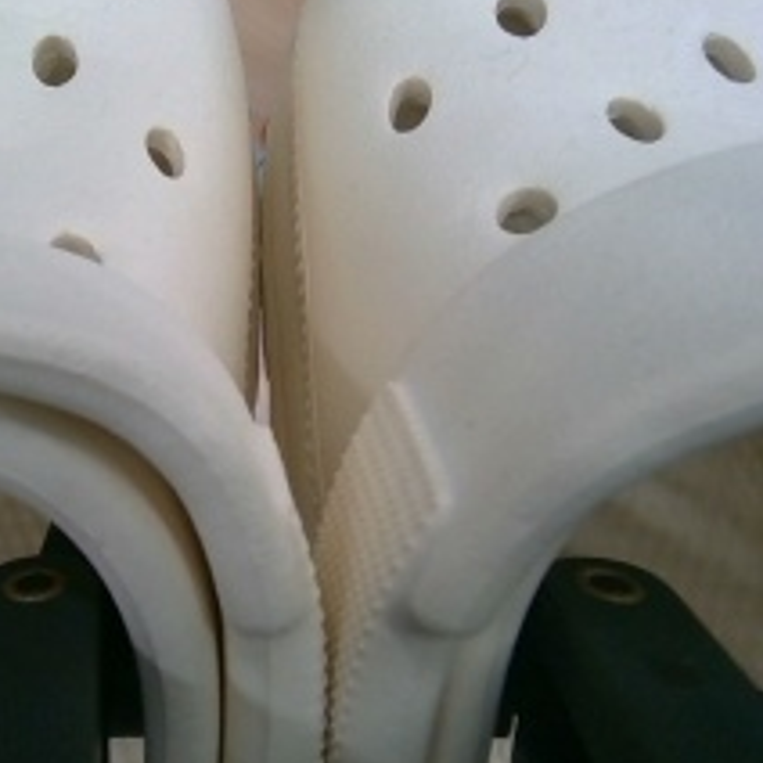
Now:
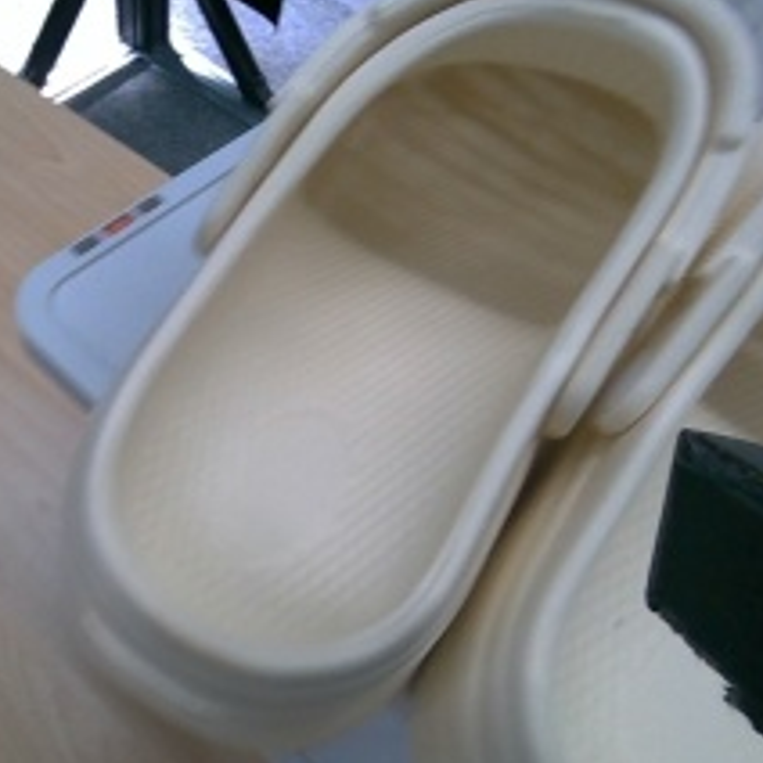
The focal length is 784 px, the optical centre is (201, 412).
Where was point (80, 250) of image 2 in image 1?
out of view
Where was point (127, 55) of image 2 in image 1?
out of view
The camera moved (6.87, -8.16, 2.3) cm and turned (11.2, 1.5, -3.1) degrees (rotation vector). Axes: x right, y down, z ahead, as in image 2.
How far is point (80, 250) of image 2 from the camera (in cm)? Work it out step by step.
In image 1: out of view, so can't triangulate
Estimated depth: about 46.2 cm
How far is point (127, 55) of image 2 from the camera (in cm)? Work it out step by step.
In image 1: out of view, so can't triangulate
Estimated depth: about 165.5 cm
